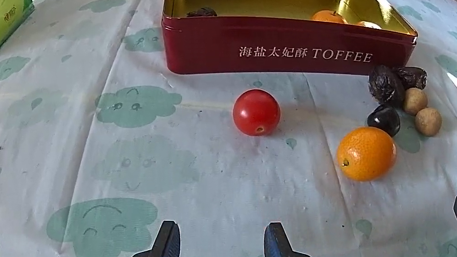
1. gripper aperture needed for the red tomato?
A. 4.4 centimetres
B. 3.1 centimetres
B
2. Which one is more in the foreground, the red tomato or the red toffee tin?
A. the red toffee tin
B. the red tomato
B
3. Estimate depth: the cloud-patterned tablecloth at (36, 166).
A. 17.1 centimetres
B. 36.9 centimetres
A
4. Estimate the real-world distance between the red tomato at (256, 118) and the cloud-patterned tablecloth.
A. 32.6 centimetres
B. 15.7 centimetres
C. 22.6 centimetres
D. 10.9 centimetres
B
